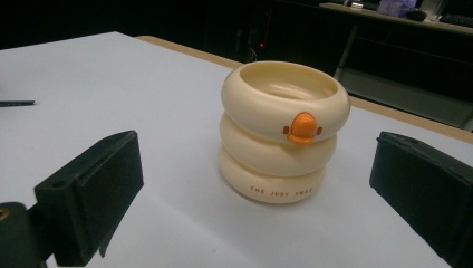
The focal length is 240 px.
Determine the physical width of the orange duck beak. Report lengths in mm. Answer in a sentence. The real-world width of the orange duck beak is close to 21 millimeters.
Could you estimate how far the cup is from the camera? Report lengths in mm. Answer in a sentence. Along the camera's viewing axis, the cup is 163 millimeters out.
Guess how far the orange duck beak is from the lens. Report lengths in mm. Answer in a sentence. The distance from the camera to the orange duck beak comes out to 156 millimeters.
